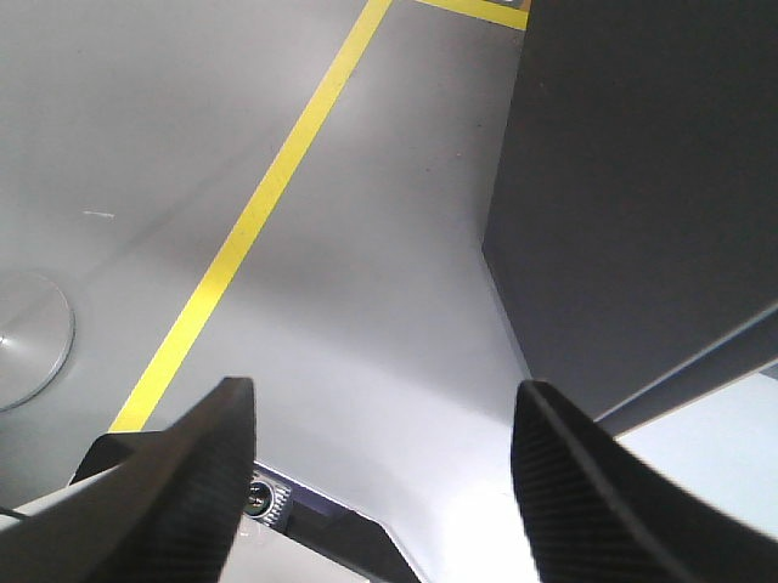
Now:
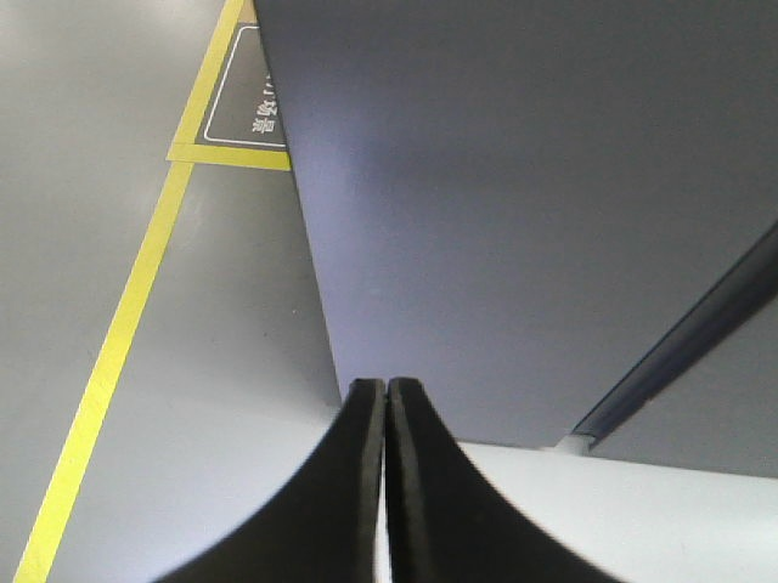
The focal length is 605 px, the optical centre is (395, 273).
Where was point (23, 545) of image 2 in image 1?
[192, 287]
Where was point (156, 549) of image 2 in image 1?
[298, 320]
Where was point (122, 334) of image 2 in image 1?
[300, 139]
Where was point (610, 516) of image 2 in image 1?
[728, 416]
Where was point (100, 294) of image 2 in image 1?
[288, 99]
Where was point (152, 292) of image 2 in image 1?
[333, 107]
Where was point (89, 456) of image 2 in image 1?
[256, 232]
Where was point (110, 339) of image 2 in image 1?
[289, 140]
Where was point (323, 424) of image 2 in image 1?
[464, 260]
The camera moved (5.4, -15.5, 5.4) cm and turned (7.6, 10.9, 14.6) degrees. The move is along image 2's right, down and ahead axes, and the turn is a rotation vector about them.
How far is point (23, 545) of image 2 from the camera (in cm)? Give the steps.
In image 1: (192, 287)
Lens distortion: small
With the camera's turn undone = (192, 287) rotated by (-7.6, -10.9, -14.6) degrees = (72, 444)
Parallax in y = 444 - 545 = -101 px
Pixels from centre = 444 - 273 = 171 px
Depth = (focal length * move down - pixels from centre * move ahead) / parallax = (605 * (-15.5) - 171 * 5.4) / (-101) = (-9377.5 - 923.4) / (-101) = -10300.9 / (-101) = 102.0 cm
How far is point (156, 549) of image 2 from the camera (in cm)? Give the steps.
In image 1: (298, 320)
Lens distortion: small
With the camera's turn undone = (298, 320) rotated by (-7.6, -10.9, -14.6) degrees = (199, 446)
Parallax in y = 446 - 549 = -103 px
Pixels from centre = 446 - 273 = 173 px
Depth = (focal length * move down - pixels from centre * move ahead) / parallax = (605 * (-15.5) - 173 * 5.4) / (-103) = (-9377.5 - 934.2) / (-103) = -10311.7 / (-103) = 100.1 cm
